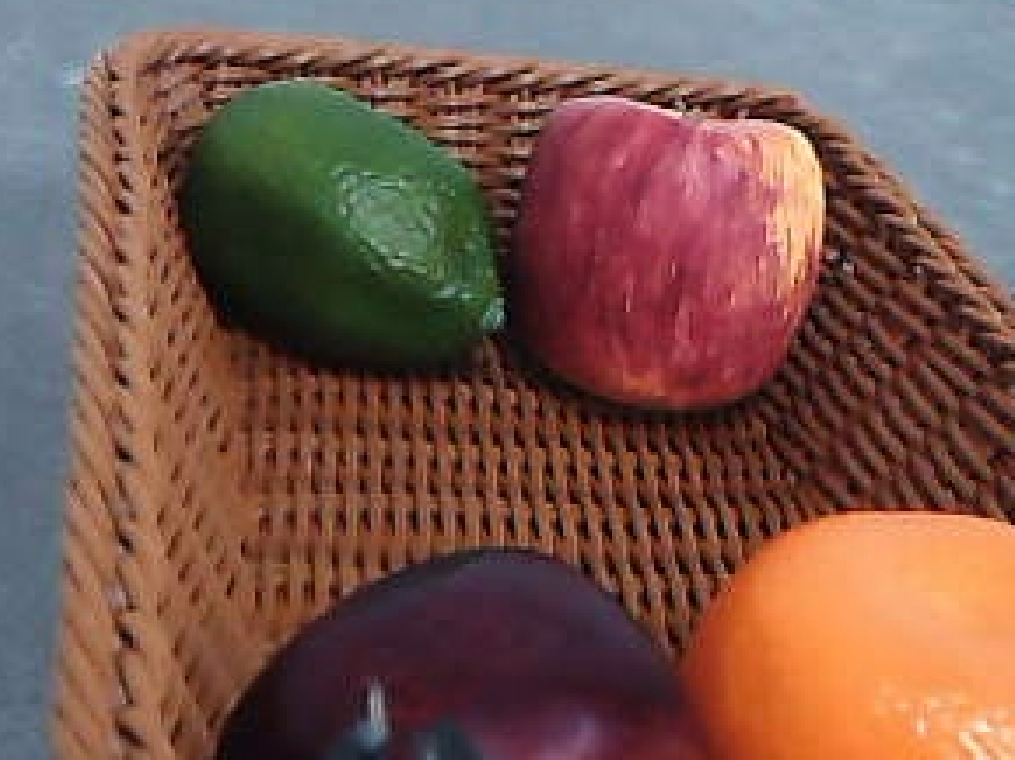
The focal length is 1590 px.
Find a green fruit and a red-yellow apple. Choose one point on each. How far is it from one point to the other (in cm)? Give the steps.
Green fruit: pixel (341, 225), depth ≈ 34.7 cm
Red-yellow apple: pixel (666, 246), depth ≈ 33.9 cm
Offset across the image ≈ 7.0 cm
Depth offset = 34.7 - 33.9 = 0.8 cm
Distance = √(offset across the image² + depth offset²) = √(7.0² + 0.8²) = 7.0 cm
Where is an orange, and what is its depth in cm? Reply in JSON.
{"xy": [953, 737], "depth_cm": 21.7}
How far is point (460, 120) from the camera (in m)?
0.415
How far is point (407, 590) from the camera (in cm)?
22.0
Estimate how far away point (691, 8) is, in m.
0.693
